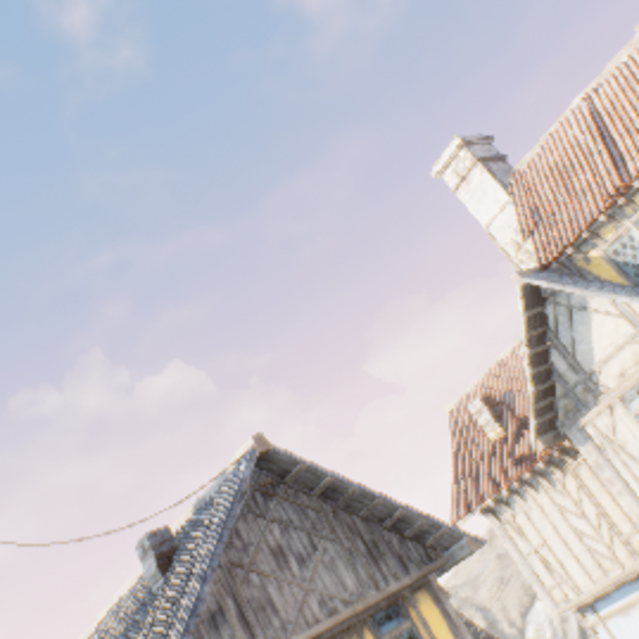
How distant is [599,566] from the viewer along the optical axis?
19.4 m

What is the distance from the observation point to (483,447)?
22094 mm

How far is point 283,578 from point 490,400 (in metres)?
10.9

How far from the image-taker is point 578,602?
20.0 meters

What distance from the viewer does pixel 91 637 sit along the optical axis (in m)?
17.6

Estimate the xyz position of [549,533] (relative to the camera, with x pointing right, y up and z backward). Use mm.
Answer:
(5573, -5116, -20264)

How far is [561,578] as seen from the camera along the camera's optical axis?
20.2 meters

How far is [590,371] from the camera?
1737 cm

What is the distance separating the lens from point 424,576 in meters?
14.2

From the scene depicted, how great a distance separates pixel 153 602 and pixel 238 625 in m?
2.50

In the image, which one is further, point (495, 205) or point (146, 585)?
point (495, 205)

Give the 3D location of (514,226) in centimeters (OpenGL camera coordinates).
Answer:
(500, 255, -2025)

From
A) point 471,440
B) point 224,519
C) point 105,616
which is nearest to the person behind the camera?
point 224,519

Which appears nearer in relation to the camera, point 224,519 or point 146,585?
point 224,519

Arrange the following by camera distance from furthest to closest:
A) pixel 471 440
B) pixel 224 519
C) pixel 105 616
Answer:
pixel 471 440 → pixel 105 616 → pixel 224 519

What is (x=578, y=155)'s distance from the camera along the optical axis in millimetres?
18058

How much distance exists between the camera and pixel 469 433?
75.3 ft

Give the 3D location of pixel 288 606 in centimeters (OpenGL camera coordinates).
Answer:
(-56, -434, -1245)

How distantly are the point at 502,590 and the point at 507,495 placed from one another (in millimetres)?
63609

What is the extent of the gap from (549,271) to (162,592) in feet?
34.9

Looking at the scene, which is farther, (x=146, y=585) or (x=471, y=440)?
(x=471, y=440)

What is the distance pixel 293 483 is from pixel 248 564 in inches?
72.5

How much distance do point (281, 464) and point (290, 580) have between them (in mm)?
1850
